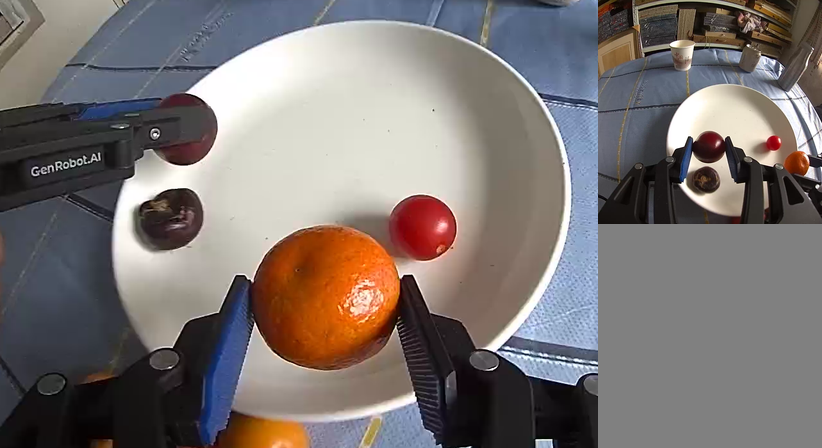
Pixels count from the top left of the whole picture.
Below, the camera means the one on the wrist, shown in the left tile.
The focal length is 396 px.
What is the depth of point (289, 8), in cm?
38.2
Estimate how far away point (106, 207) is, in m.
0.281
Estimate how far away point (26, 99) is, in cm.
102.0
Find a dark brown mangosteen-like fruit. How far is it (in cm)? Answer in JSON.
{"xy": [170, 218], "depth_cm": 21.1}
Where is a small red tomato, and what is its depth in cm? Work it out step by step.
Location: (423, 227)
Edge pixels: (388, 228), (456, 228)
Size in pixels = 456 − 388 = 68 px
Real size ≈ 3.1 cm
Depth = focal length × real size ÷ size in pixels = 396 × 3.1 ÷ 68 = 18.1 cm
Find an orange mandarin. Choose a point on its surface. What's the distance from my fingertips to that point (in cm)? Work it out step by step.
Where the fingertips would meet: pixel (329, 294), depth ≈ 12.9 cm
Orange mandarin: pixel (327, 296), depth ≈ 9.9 cm
Forward = object depth − fingertip depth = 9.9 − 12.9 = -3.0 cm
Right of the fingertips ≈ -0.1 cm
Down from the fingertips ≈ -0.8 cm
Straight-line distance = √(forward² + right² + down²) = √((-3.0)² + (-0.1)² + (-0.8)²) = 3.1 cm
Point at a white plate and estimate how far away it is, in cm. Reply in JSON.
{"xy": [361, 108], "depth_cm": 25.6}
